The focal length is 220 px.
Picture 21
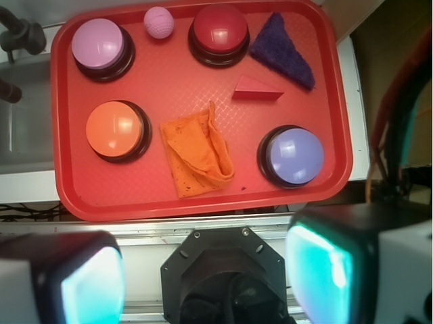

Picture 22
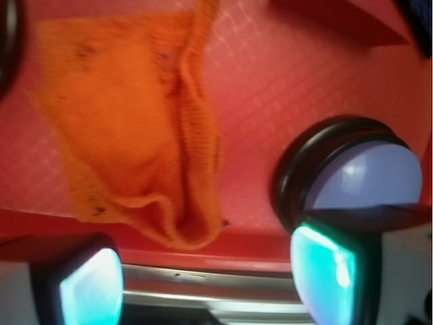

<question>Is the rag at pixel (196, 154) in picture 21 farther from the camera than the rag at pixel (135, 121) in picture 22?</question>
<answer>Yes.</answer>
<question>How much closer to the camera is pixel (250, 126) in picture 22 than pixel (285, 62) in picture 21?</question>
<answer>180 mm.</answer>
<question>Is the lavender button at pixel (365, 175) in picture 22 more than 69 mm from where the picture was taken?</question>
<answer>Yes.</answer>
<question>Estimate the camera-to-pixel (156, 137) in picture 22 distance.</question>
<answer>Approx. 96 mm.</answer>
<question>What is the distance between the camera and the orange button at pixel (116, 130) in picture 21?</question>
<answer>Approx. 276 mm.</answer>
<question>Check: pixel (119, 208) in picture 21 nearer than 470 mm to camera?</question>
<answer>Yes.</answer>
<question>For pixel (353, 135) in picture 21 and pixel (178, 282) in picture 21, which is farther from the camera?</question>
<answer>Pixel (353, 135) in picture 21.</answer>
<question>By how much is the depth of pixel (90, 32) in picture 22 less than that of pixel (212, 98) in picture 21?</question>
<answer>227 mm.</answer>
